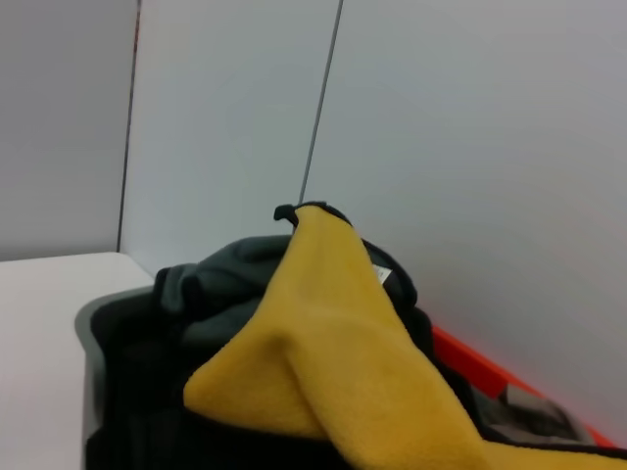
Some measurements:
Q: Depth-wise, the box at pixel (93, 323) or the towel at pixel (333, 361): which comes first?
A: towel
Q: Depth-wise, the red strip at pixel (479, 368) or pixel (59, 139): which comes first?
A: red strip at pixel (479, 368)
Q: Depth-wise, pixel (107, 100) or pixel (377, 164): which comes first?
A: pixel (377, 164)
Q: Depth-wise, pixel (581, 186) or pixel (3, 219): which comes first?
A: pixel (581, 186)
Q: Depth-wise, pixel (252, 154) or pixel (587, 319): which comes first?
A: pixel (587, 319)
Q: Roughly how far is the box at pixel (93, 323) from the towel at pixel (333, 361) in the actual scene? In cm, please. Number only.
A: 18.5
